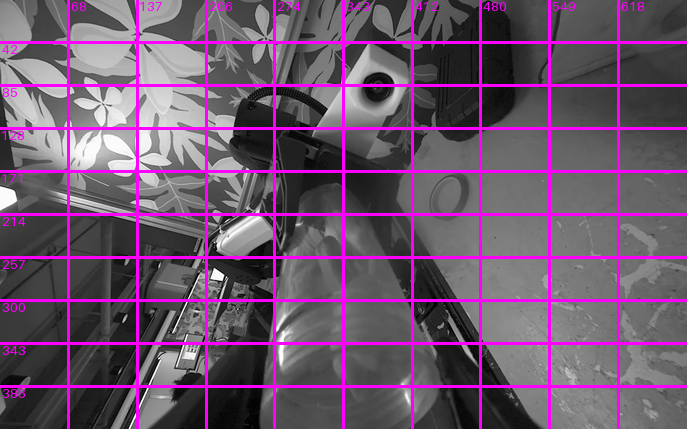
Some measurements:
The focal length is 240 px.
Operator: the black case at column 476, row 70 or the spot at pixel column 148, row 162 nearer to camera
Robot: The black case at column 476, row 70
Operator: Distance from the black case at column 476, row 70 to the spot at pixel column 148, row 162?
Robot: 79.3 cm
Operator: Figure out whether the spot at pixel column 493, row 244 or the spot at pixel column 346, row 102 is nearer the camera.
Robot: The spot at pixel column 346, row 102
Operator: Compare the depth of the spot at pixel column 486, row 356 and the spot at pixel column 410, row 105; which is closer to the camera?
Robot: The spot at pixel column 486, row 356
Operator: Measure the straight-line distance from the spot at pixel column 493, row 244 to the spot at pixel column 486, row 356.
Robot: 16.1 cm
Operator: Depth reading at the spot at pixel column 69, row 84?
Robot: 52.7 cm
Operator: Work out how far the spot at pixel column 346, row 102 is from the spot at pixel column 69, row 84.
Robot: 72.1 cm
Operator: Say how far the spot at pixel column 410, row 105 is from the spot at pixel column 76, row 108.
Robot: 81.3 cm
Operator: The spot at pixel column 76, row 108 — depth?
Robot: 55.1 cm
